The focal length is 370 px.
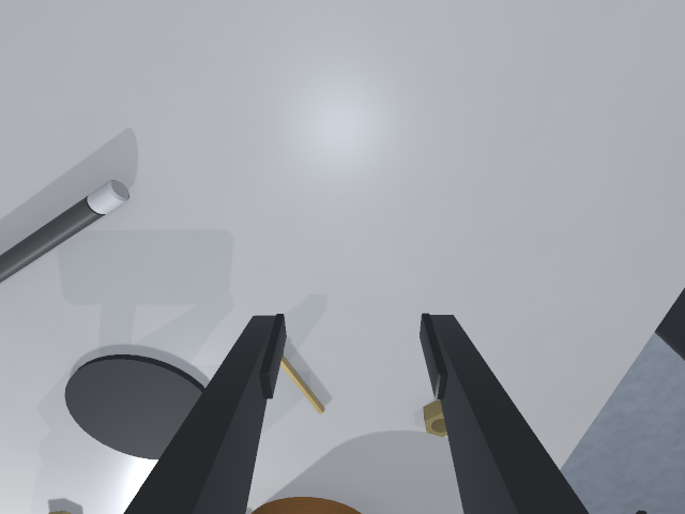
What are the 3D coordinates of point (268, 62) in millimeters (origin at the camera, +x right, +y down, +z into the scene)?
(-28, -74, 141)

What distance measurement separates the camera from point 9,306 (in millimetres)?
203

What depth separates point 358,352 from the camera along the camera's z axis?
21.2 cm

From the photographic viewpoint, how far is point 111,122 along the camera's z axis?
0.505 feet

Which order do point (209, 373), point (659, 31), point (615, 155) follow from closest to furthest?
1. point (659, 31)
2. point (615, 155)
3. point (209, 373)

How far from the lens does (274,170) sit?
0.530ft

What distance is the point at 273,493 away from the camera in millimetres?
284

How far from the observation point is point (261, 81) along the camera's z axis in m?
0.145

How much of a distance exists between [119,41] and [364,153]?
0.335 ft

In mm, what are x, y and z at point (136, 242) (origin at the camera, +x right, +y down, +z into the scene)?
(-101, -7, 181)

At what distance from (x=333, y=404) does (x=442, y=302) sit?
0.099 meters

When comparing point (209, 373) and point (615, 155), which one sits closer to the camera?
point (615, 155)

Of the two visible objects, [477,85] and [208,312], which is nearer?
[477,85]

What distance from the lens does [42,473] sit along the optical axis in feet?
0.922

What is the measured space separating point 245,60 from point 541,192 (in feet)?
0.440

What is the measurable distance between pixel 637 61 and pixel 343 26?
0.110m

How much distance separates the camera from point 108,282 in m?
0.193
